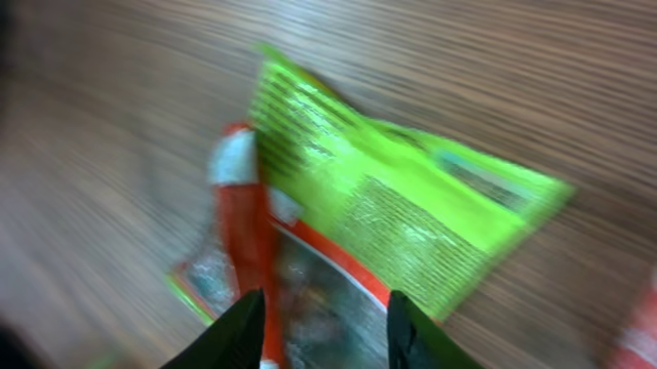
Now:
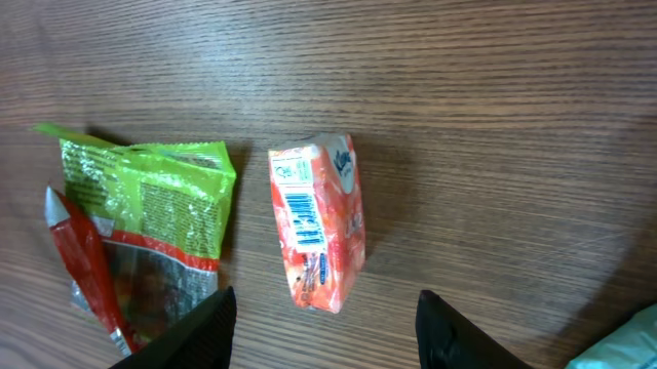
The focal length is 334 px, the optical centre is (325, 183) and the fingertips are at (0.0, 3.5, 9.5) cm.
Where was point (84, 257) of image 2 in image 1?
[252, 241]
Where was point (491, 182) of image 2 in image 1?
out of view
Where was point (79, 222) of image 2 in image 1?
[259, 192]
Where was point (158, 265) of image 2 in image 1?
[333, 285]
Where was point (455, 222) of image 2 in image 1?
out of view
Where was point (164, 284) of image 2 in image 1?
[330, 310]
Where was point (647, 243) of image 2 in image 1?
out of view
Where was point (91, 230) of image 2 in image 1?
[264, 205]
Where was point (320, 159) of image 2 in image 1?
out of view
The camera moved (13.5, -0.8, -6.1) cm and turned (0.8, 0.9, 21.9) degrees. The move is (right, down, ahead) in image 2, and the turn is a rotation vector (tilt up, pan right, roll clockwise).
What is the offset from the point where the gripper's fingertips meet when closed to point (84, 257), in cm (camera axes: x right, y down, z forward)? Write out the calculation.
In image 1: (252, 241)
Lens distortion: small
Without the rotation = (252, 241) rotated by (-0.8, -0.9, -21.9) degrees = (274, 270)
Parallax in x = 274 - 84 = 190 px
Pixels from centre = 274 - 325 = -51 px
Depth = (focal length * move right - pixels from centre * move ahead) / parallax = (334 * 13.5 - (-51) * (-6.1)) / 190 = (4509 - 311.1) / 190 = 4197.9 / 190 = 22.1 cm
Right of the camera ≈ -16.1 cm
Down from the camera ≈ 5.0 cm
Offset = (right, down, depth) - fingertips = (-16.1, 5.0, 22.1) - (0.0, 3.5, 9.5) = (-16.1, 1.5, 12.6) cm
If I closed now, would that point be between the fingertips? no
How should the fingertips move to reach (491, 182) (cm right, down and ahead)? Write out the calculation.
In image 1: out of view, so can't triangulate
Depth by eye ≈ 15.7 cm
Right of the camera = (x - centre x) * depth / focal length = (491 - 325) * 15.7 / 334 = 7.8 cm
Down from the camera = (y - centre y) * depth / focal length = (182 - 183) * 15.7 / 334 = 0.0 cm
Offset = (right, down, depth) - fingertips = (7.8, 0.0, 15.7) - (0.0, 3.5, 9.5) = (7.8, -3.5, 6.2) cm
If I closed now, would that point be between the fingertips? no
